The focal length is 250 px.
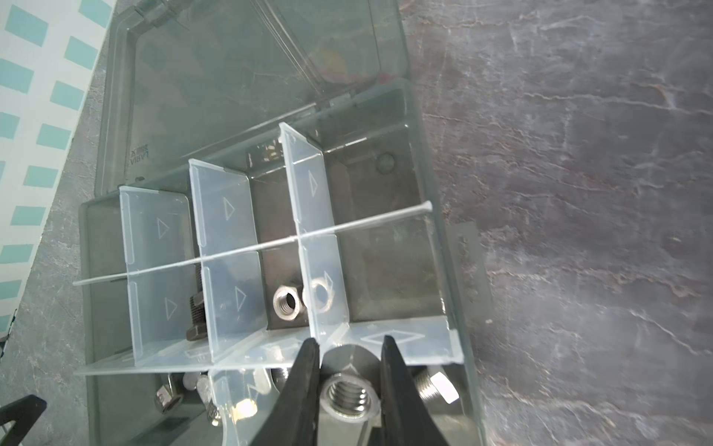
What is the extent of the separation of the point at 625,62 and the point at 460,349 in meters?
0.18

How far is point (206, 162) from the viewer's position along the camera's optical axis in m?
0.18

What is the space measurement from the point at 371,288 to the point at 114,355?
23.6cm

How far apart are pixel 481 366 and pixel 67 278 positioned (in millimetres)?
461

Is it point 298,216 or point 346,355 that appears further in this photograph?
point 298,216

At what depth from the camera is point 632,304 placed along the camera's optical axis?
13.6cm

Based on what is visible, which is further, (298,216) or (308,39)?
(308,39)

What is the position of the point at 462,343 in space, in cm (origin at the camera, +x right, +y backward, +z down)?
(5.3, -11.8, 5.8)

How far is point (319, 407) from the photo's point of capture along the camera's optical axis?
0.07 meters

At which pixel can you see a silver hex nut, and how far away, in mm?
(349, 398), 88 mm

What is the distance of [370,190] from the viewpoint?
18.3cm

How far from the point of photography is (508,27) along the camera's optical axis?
6.38 inches

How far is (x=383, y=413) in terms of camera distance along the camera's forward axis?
63mm

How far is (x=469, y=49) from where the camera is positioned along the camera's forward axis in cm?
16.9

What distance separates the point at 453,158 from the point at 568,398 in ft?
0.48

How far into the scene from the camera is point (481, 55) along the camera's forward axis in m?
0.17

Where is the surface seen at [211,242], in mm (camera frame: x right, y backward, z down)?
(-94, -169, 18)
